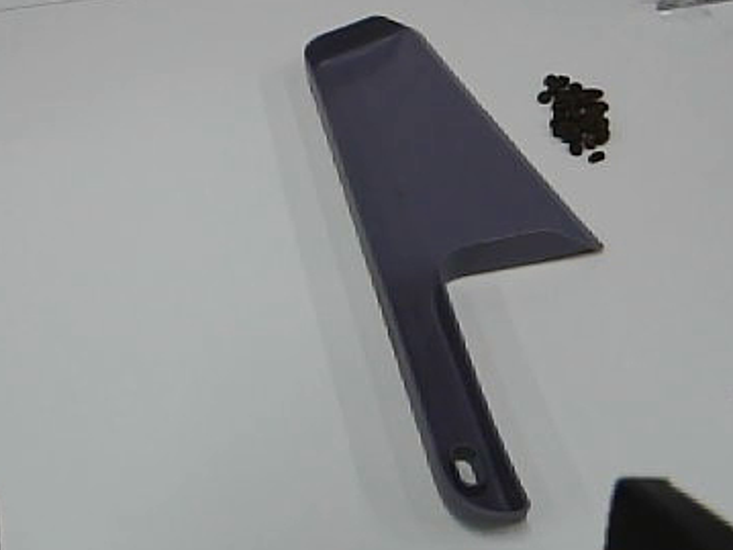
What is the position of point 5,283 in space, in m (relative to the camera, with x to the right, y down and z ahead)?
(-0.180, 0.004, 0.491)

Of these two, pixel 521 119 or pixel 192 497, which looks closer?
pixel 192 497

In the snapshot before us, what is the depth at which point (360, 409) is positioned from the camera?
1.434ft

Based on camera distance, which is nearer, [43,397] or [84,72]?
[43,397]

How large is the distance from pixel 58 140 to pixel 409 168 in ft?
0.658

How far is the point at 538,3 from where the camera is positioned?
64.2 cm

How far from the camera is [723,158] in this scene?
0.540 meters

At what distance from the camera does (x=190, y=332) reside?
1.535 ft

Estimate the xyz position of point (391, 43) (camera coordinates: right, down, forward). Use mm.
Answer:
(14, -139, 614)

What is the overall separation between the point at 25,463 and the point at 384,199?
0.721ft

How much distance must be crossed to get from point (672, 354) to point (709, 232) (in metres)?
0.081

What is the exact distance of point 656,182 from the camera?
20.85 inches

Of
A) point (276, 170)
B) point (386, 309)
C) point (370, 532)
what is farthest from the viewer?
point (276, 170)

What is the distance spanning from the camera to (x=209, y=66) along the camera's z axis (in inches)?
23.95

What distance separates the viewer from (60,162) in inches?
21.73

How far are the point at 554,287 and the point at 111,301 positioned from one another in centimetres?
21.2

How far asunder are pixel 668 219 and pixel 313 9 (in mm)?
269

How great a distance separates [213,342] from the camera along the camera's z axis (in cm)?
46.3

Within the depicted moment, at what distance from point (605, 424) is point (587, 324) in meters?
0.055

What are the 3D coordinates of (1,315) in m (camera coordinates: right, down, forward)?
(-0.176, 0.020, 0.477)

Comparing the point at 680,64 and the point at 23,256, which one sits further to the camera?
the point at 680,64

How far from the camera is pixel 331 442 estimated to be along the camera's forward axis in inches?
16.76

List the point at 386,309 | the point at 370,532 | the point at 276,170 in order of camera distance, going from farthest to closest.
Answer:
the point at 276,170
the point at 386,309
the point at 370,532
